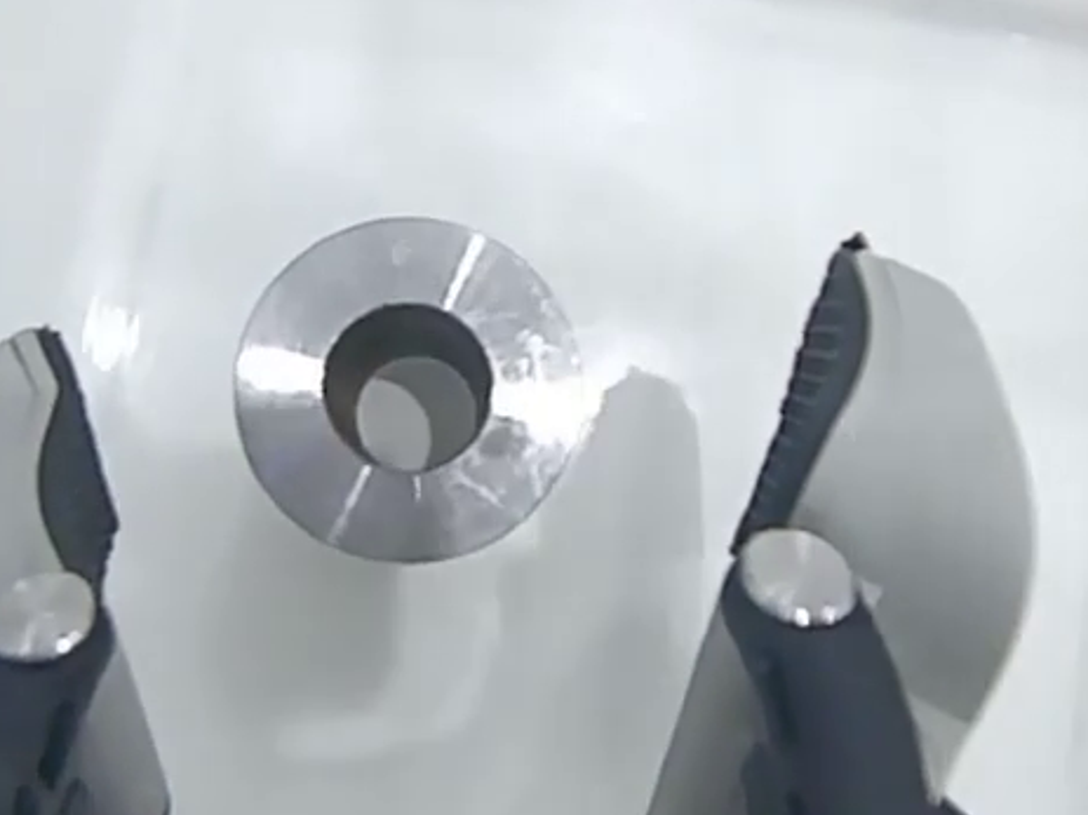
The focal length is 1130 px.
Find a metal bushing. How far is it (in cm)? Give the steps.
Pixel: (417, 393)
Edges: (287, 512), (530, 269)
Size in pixels = √((530 − 287)² + (512 − 269)²) = 344 px
Actual size ≈ 3.7 cm
Distance = focal length × actual size ÷ size in pixels = 1130 × 3.7 ÷ 344 = 12.2 cm
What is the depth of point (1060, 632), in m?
0.169
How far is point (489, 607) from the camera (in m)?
0.170
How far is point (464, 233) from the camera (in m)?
0.125
